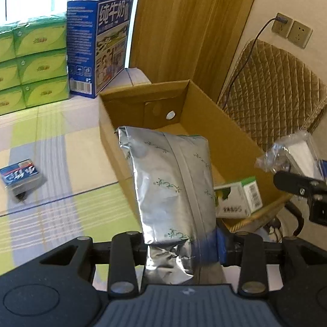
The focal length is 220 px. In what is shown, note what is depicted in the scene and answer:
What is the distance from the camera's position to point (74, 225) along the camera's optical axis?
36.2 cm

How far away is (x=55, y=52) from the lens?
1.510ft

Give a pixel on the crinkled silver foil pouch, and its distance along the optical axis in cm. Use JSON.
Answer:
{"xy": [171, 185], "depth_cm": 11.9}

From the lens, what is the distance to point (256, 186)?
0.313m

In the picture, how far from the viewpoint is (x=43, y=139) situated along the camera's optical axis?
476mm

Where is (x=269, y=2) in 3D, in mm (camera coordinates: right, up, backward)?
(398, 655, -653)

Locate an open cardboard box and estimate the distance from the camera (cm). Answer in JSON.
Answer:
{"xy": [223, 128], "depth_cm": 43.0}

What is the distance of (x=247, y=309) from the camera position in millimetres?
48

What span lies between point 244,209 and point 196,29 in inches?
28.19

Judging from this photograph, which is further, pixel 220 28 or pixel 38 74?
pixel 220 28

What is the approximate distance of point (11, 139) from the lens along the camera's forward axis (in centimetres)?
46.2

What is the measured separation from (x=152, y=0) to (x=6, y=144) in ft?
1.945

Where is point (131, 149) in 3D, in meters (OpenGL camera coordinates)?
(-0.018, 0.008, -0.124)

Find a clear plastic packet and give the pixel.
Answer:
(298, 152)

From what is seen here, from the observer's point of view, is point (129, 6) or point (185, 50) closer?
point (129, 6)

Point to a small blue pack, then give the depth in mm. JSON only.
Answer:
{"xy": [20, 175], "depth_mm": 357}

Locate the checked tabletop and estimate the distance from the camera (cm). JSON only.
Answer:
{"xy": [27, 218], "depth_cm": 35.1}

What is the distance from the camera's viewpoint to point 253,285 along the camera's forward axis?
0.189ft

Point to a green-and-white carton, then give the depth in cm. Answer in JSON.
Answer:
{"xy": [238, 200], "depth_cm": 31.9}

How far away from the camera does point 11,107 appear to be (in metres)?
0.506

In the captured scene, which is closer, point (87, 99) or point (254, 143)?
point (254, 143)

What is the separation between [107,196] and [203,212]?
31.6 cm

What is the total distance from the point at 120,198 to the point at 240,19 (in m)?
0.854
